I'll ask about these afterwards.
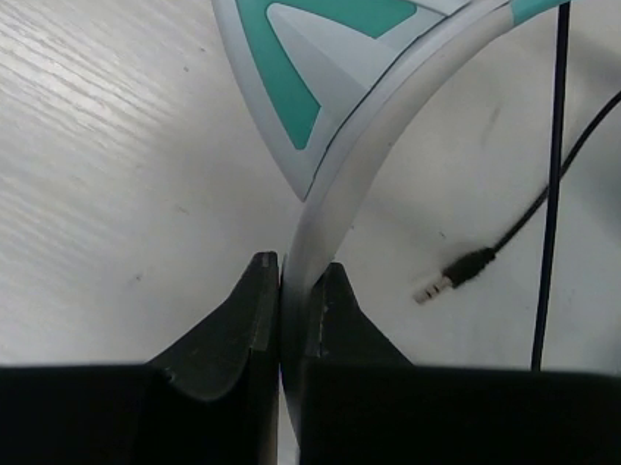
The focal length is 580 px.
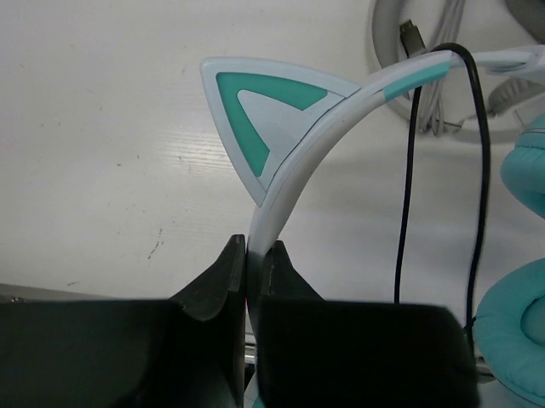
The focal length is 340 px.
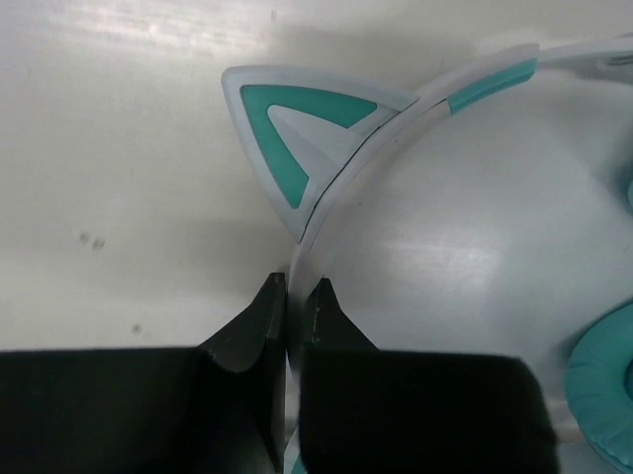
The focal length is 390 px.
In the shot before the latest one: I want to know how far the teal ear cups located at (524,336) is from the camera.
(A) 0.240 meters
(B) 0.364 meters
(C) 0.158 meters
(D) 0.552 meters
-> C
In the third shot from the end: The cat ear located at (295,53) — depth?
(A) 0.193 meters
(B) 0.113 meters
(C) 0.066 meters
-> B
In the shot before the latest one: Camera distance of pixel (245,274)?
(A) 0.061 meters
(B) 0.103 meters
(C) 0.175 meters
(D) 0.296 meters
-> B
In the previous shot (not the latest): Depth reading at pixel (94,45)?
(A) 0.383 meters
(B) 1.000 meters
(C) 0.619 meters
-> A
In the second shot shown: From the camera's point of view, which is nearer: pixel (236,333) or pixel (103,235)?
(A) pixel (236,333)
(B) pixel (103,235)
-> A
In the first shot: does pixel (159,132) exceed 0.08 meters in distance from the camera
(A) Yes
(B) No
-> A
